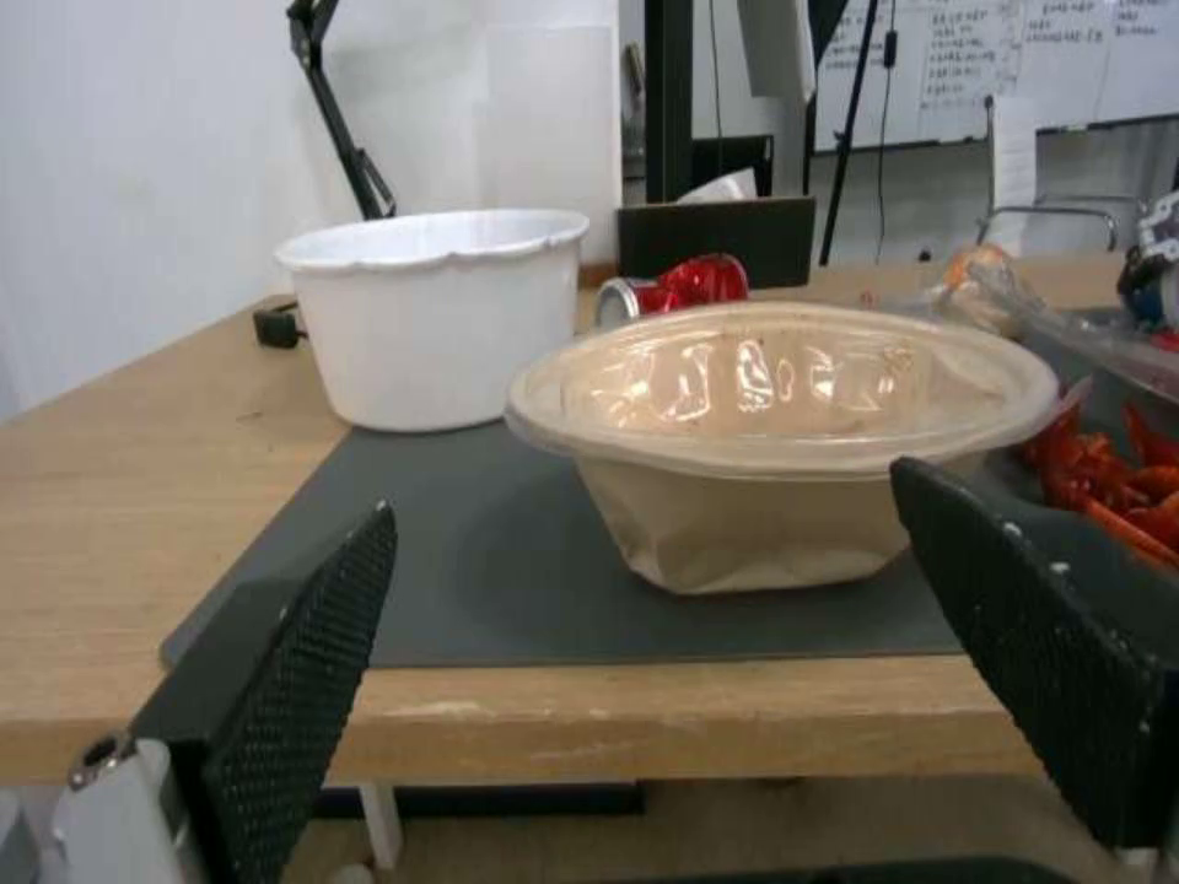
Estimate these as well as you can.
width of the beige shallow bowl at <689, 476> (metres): 0.152
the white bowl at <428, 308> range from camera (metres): 0.365
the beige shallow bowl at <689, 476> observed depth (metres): 0.200
